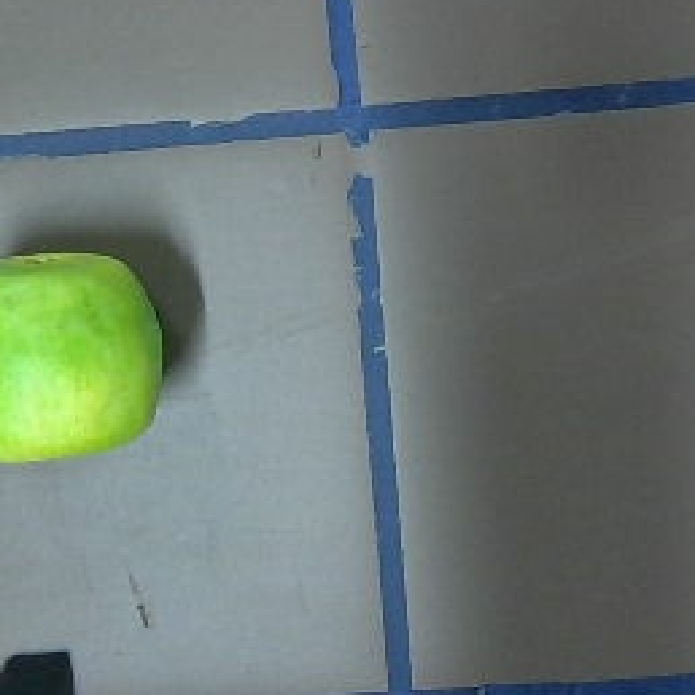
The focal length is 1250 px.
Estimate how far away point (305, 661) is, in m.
0.508
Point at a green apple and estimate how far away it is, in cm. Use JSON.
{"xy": [49, 362], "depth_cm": 42.2}
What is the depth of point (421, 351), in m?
0.492
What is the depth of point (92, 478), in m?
0.503
